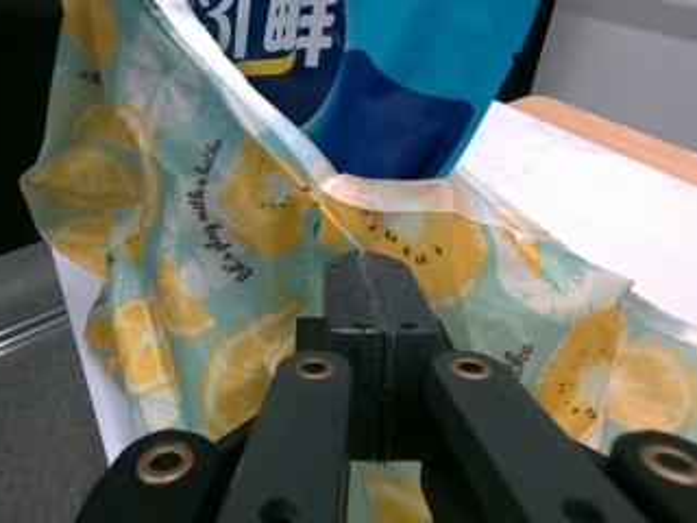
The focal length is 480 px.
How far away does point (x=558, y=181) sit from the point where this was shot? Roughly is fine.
roughly 43 centimeters
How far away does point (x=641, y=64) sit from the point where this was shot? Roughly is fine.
roughly 136 centimeters
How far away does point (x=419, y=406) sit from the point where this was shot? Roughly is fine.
roughly 8 centimeters
